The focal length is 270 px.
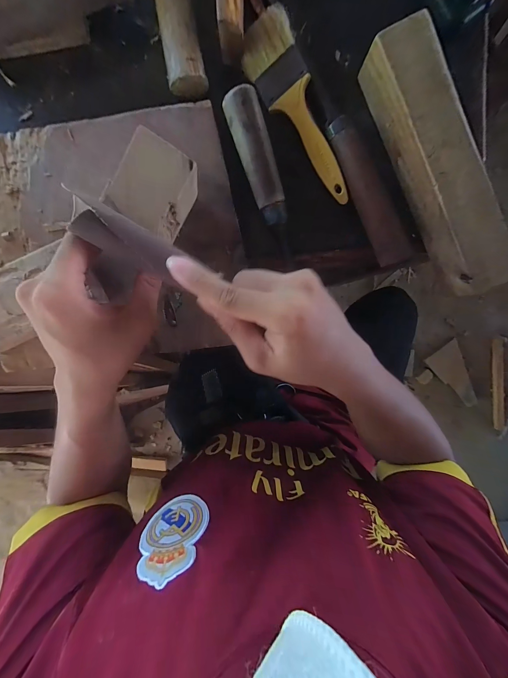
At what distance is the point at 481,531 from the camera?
234 millimetres

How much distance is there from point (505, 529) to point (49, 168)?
4.993 feet

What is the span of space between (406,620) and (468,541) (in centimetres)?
9.7

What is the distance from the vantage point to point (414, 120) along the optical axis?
0.241m

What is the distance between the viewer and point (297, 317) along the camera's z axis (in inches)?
6.34

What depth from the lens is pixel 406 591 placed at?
185 mm

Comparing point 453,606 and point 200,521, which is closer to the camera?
point 453,606

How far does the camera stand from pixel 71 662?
0.159m

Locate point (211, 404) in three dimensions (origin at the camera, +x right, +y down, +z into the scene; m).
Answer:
(-0.065, 0.101, 0.418)

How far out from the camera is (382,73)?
242mm

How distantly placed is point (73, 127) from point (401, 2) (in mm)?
342

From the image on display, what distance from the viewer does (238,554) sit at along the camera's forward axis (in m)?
0.202

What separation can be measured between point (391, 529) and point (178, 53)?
453 millimetres

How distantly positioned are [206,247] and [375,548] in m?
0.297

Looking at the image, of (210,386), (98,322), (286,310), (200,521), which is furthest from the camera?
(210,386)

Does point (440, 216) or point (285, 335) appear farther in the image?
point (440, 216)

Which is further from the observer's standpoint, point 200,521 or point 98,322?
point 200,521

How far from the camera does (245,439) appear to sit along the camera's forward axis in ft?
1.122

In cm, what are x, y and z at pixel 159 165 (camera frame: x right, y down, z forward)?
(-6.3, -11.6, 18.1)

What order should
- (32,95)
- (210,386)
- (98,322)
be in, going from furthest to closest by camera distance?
(210,386)
(32,95)
(98,322)

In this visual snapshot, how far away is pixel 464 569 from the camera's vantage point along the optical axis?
0.670 ft

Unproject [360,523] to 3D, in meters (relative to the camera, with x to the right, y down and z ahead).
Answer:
(0.091, 0.159, 0.232)

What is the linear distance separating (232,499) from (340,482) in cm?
11.6
